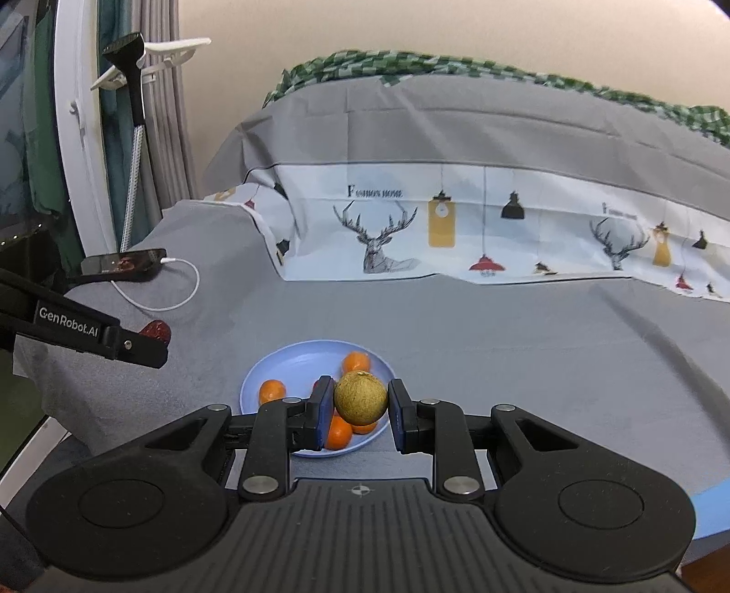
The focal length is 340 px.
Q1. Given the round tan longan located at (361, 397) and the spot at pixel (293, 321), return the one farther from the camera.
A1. the spot at pixel (293, 321)

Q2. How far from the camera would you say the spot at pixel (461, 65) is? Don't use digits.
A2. six hundred sixty-two millimetres

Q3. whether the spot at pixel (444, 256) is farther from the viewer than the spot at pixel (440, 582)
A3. yes

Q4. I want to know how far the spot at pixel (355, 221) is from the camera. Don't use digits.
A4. seven hundred fifty-six millimetres

